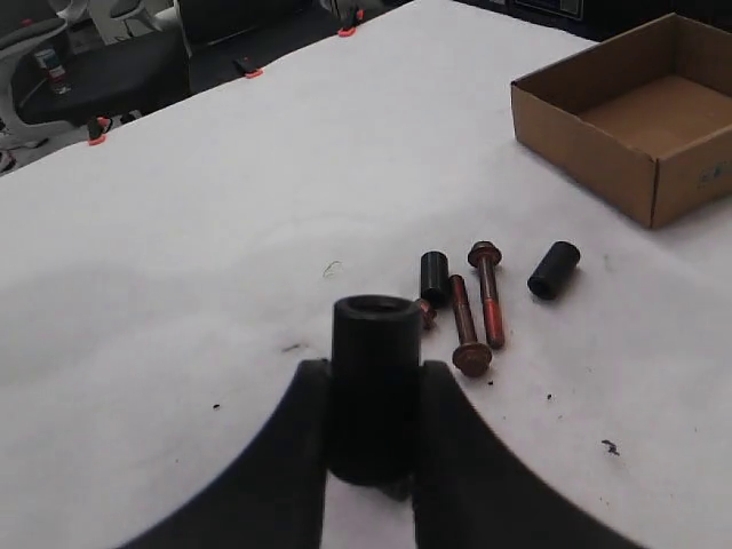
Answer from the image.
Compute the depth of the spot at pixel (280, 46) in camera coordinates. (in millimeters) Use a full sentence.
The distance between the lens and the spot at pixel (280, 46) is 1511 millimeters.
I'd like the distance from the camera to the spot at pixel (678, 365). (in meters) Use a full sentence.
The camera sees the spot at pixel (678, 365) at a depth of 0.277 meters.
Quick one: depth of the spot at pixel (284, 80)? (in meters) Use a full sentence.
Looking through the camera, the spot at pixel (284, 80) is about 0.646 meters away.
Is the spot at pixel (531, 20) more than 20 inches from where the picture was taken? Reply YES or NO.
YES
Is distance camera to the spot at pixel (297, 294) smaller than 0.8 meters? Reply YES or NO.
YES
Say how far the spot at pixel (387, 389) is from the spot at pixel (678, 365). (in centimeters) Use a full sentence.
Measured in 3D, the distance from the spot at pixel (387, 389) to the spot at pixel (678, 365) is 22.8 centimeters.
